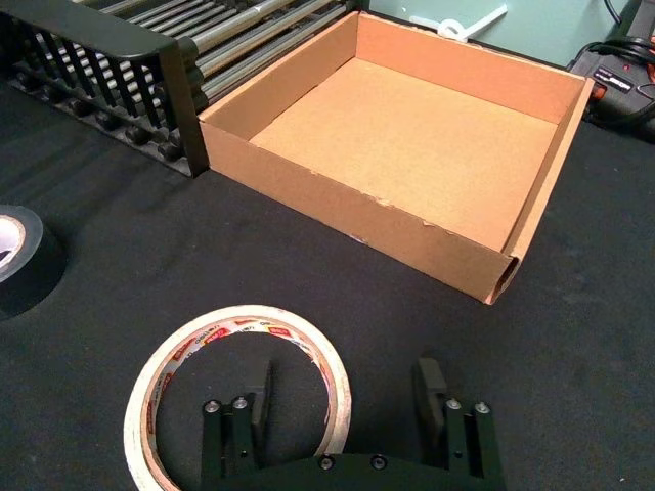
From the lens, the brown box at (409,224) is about 8.0 inches away.
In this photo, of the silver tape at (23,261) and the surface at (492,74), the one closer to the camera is the silver tape at (23,261).
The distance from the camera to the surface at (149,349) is 7.5 inches.
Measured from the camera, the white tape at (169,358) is 7.0 inches away.
